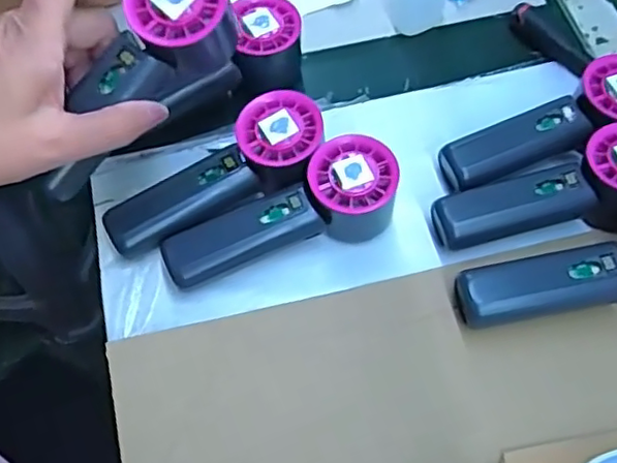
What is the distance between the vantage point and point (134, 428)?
0.369 metres

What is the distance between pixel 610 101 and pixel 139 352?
1.156ft

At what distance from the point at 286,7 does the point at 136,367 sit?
273mm

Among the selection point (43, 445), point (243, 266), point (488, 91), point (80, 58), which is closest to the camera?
point (80, 58)

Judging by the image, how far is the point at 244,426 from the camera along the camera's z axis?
0.379 meters

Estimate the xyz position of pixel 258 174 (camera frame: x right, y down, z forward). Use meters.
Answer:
(-0.032, -0.038, 0.417)

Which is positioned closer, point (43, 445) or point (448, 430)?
point (448, 430)

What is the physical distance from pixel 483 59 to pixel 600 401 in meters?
0.276

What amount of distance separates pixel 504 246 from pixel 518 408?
0.107m

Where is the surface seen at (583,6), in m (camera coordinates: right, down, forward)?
(0.234, -0.191, 0.540)

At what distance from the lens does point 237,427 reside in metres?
0.378

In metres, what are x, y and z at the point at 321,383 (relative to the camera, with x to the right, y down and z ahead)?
(0.008, 0.094, 0.391)

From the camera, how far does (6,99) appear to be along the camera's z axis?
1.013 feet

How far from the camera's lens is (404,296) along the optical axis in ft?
1.360

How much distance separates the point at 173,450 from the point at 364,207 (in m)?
0.182

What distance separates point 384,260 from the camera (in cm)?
42.6

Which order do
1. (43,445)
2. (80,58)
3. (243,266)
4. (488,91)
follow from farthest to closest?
(43,445)
(488,91)
(243,266)
(80,58)

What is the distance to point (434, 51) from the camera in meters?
0.516

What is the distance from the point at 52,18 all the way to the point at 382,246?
0.241 meters

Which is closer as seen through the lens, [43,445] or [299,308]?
[299,308]

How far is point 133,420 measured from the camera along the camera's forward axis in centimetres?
37.0

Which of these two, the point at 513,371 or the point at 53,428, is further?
the point at 53,428

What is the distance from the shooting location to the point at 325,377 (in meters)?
0.393
